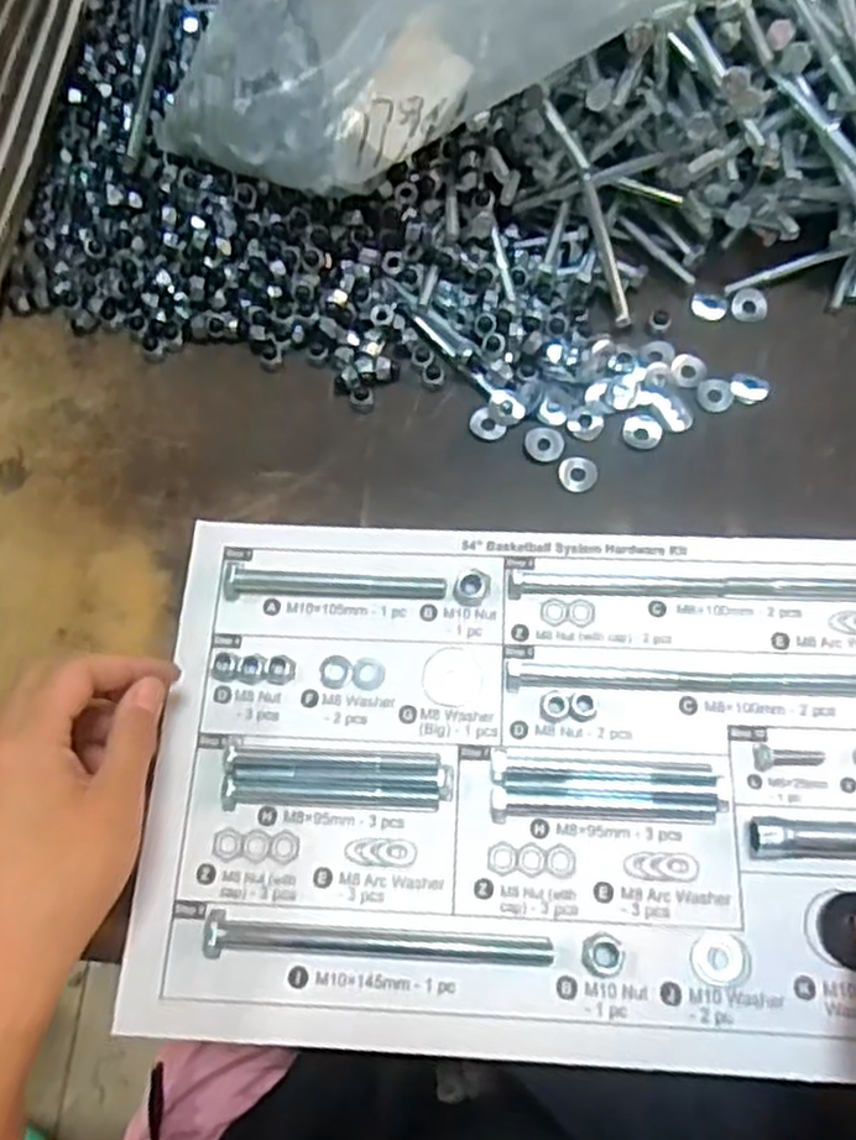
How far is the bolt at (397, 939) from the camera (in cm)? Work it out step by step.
Endpoints: (203, 933), (553, 944)
True size ≈ 15.2 cm
Apparent size = √((553 − 203)² + (944 − 933)²) = 350 px
Focal length ≈ 870 px
Depth = focal length × true size / apparent size = 870 × 15.2 / 350 = 37.8 cm
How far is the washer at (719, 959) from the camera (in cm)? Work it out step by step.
Endpoints: (690, 959), (748, 959)
True size ≈ 2.5 cm
Apparent size = 748 − 690 = 58 px
Depth = focal length × true size / apparent size = 870 × 2.5 / 58 = 37.5 cm
